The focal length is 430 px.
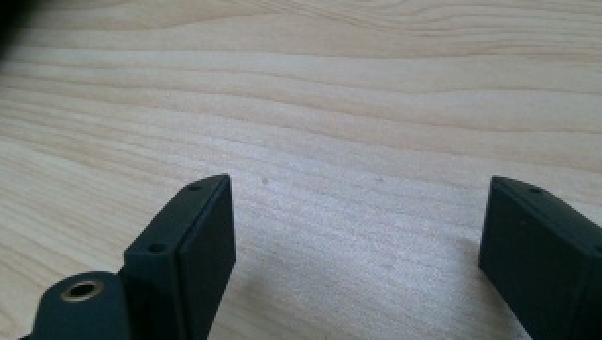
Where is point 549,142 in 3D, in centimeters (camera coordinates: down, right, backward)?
(-0.8, 7.5, -12.5)

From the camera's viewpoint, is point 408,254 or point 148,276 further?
point 408,254

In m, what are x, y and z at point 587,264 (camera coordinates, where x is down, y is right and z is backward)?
(0.014, 0.044, -0.062)

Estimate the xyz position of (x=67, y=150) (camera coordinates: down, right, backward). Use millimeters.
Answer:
(-6, -77, -145)

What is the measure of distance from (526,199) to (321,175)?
0.060 meters

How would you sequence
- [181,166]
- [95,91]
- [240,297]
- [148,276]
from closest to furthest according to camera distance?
1. [148,276]
2. [240,297]
3. [181,166]
4. [95,91]

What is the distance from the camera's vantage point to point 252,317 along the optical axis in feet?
0.351

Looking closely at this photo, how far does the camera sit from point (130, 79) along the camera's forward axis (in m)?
0.160

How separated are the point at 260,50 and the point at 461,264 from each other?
0.338 ft

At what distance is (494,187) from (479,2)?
10.3 centimetres

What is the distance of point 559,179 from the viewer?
0.386ft

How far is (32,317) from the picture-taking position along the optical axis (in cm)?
11.4

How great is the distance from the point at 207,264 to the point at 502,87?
0.111 metres

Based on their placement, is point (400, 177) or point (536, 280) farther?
point (400, 177)

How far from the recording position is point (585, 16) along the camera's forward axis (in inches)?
5.96

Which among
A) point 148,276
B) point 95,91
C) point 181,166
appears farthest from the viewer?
point 95,91

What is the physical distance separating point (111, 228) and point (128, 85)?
58mm

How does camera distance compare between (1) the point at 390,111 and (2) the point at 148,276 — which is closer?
(2) the point at 148,276

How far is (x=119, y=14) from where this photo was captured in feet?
0.598

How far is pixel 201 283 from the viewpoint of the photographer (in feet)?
0.251

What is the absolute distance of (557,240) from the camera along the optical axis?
6.9cm

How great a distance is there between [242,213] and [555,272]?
8.1cm

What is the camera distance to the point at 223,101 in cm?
14.8
